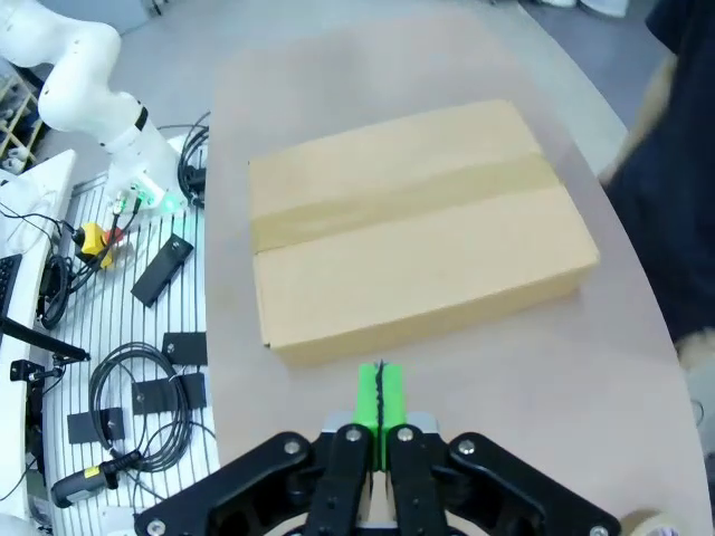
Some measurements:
**Question:** how far away is the box at (412, 213) from the camera in this shot
A) 41.3cm
B) 19.8cm
C) 9.5cm
**Answer:** A) 41.3cm

**Question:** Give the 3D distance separating the spot at (601, 308) and the spot at (84, 508).
A) 162.7cm
B) 93.3cm
**Answer:** B) 93.3cm

**Question:** Which one is closer up, the spot at (305, 145) or the spot at (349, 297)?
A) the spot at (305, 145)
B) the spot at (349, 297)
**Answer:** B) the spot at (349, 297)

**Question:** Please tell me the depth of the spot at (84, 508) as seen from the camera.
A) 54.3cm
B) 81.5cm
**Answer:** A) 54.3cm

**Question:** Which of these two is further from the camera: the spot at (601, 308), the spot at (158, 415)?
A) the spot at (158, 415)
B) the spot at (601, 308)
**Answer:** A) the spot at (158, 415)

**Question:** Please report the distance between the lens and the spot at (110, 510).
A) 84.8cm
B) 53.0cm
**Answer:** B) 53.0cm

**Question:** Less than 60cm from the camera: is that where the spot at (313, 172) is?
A) No
B) Yes
**Answer:** B) Yes

